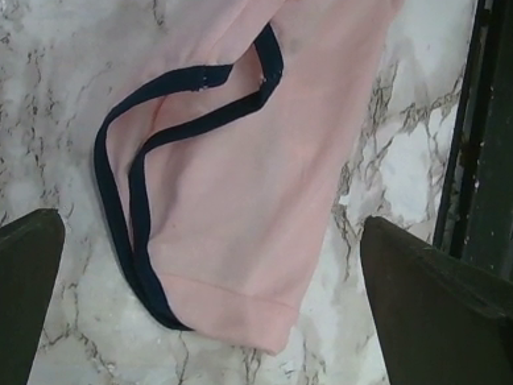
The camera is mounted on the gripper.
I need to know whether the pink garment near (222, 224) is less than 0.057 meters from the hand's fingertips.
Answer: No.
